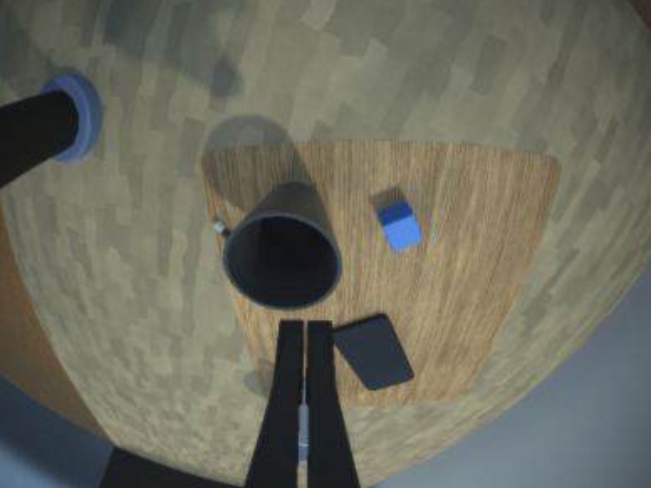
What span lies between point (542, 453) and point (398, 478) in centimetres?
63.2

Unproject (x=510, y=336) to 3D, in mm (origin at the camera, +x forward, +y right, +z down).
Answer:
(348, 265, 126)

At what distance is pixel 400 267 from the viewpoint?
287 mm

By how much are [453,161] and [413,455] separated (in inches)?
28.53

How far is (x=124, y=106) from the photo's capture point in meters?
0.200

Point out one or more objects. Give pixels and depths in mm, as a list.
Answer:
- block (400, 225): 231 mm
- phone (373, 353): 346 mm
- cup (284, 250): 250 mm

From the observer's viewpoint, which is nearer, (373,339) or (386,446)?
(373,339)

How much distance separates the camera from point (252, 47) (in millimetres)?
184

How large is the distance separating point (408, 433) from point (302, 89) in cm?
62.7

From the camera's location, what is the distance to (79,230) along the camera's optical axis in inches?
10.45

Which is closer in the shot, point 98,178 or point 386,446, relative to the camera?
point 98,178

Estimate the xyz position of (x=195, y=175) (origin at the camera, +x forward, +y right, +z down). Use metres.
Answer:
(0.238, -0.114, -0.062)

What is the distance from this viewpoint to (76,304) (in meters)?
0.333

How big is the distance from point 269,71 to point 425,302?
0.274m

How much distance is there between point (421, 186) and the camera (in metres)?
0.243

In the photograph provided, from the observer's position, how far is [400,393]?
41.5 centimetres

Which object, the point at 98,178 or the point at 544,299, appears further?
the point at 544,299

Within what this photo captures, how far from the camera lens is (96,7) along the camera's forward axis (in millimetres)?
144
